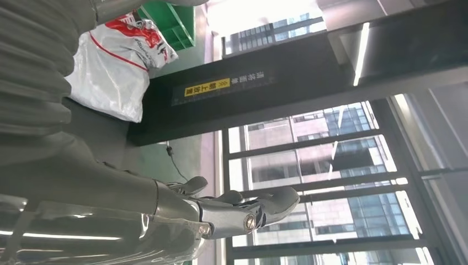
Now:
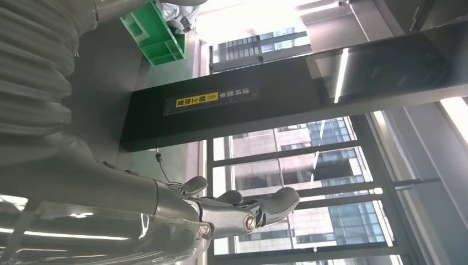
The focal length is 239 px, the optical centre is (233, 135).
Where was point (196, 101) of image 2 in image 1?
[206, 89]
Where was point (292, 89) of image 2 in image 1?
[312, 70]
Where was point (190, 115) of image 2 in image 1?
[199, 104]
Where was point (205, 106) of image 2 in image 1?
[215, 93]
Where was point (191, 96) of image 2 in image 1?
[201, 84]
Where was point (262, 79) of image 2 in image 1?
[278, 62]
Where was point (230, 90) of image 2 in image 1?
[243, 75]
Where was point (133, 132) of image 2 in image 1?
[141, 125]
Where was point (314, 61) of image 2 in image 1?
[338, 37]
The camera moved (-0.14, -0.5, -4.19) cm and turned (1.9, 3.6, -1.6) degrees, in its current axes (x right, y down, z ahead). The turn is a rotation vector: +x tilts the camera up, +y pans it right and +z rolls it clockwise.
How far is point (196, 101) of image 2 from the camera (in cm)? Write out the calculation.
Match in image 1: (206, 89)
Lens distortion: small
With the camera's turn undone = (206, 89) rotated by (-1.9, -3.6, 1.6) degrees = (192, 96)
Shift in y = 96 − 101 = -5 px, too small to triangulate
Estimated depth ≈ 52.0 cm
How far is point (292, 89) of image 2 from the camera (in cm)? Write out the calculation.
Match in image 1: (312, 70)
Lens distortion: small
With the camera's turn undone = (312, 70) rotated by (-1.9, -3.6, 1.6) degrees = (297, 82)
Shift in y = 82 − 89 = -7 px, too small to triangulate
Estimated depth ≈ 47.5 cm
